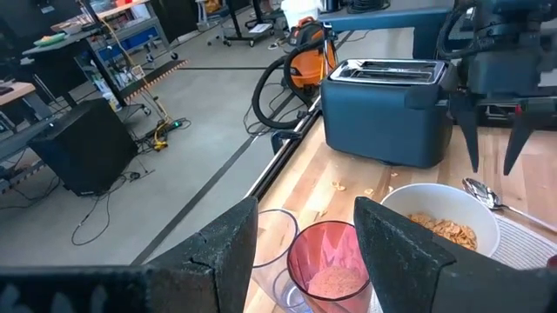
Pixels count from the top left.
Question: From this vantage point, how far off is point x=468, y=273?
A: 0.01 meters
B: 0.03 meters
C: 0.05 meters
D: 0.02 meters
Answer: C

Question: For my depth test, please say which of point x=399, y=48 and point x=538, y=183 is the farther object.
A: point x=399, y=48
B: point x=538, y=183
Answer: A

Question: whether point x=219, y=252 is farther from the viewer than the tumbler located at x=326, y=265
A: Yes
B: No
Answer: B

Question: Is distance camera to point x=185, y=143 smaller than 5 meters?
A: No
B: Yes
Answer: B

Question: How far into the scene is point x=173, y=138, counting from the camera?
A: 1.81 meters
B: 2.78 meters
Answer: B

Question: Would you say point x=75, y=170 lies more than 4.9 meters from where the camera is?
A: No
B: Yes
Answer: A

